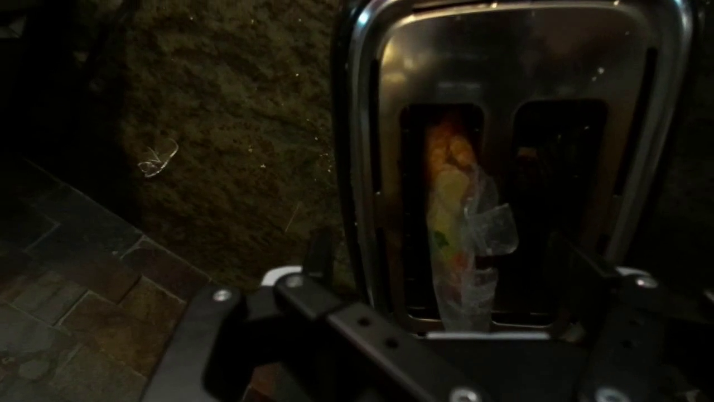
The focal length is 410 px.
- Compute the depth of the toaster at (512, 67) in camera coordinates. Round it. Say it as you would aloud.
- sixteen centimetres
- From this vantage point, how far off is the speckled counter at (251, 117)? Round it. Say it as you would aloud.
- thirty-nine centimetres
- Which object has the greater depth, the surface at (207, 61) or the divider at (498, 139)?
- the surface at (207, 61)
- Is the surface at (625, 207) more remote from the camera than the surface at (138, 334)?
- no
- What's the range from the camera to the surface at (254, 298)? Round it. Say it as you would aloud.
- twelve centimetres
